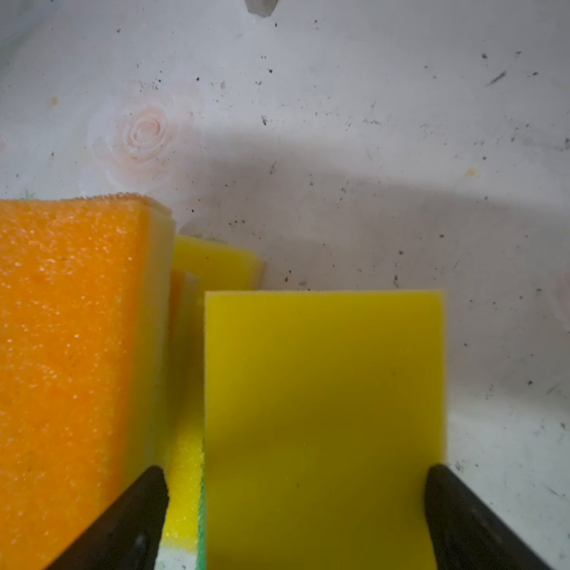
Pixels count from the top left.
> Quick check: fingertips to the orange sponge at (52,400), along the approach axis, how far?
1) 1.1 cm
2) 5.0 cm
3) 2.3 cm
1
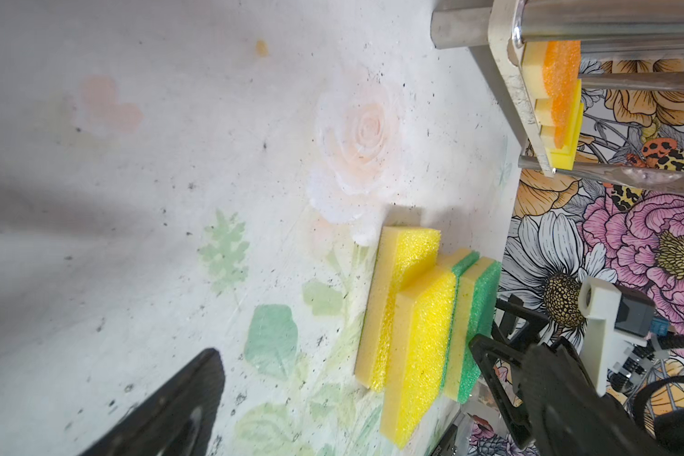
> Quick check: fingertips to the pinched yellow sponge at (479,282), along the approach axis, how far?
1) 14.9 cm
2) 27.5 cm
1
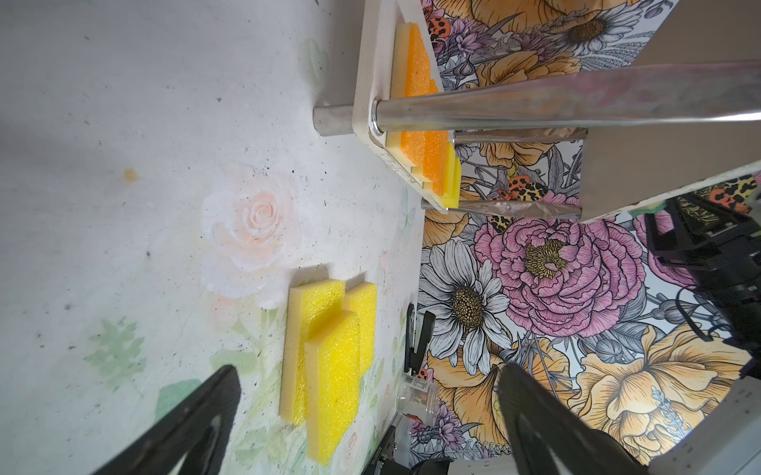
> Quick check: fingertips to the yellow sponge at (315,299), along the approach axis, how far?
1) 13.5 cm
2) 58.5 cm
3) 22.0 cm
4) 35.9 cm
1
